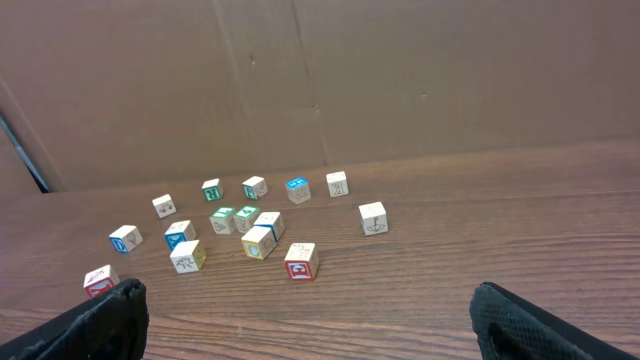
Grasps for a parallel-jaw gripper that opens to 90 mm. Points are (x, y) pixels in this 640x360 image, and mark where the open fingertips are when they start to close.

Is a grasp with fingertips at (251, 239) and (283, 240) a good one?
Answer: Yes

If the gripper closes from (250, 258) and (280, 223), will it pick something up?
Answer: Yes

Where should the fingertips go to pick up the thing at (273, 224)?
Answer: [[240, 252], [276, 251]]

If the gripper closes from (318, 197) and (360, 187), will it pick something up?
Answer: Yes

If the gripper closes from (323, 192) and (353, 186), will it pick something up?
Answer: Yes

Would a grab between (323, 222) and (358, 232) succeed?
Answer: No

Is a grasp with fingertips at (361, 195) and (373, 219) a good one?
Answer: No

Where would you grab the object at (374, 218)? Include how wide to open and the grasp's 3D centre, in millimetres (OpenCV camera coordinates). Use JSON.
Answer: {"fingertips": [[354, 228], [393, 221]], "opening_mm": 52, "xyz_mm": [75, 61, 427]}

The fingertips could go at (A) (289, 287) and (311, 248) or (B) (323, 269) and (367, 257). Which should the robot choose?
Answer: A

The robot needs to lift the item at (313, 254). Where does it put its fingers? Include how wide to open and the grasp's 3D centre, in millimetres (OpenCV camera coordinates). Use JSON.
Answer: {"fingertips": [[282, 274], [325, 261]], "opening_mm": 52, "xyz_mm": [-15, 104, 380]}

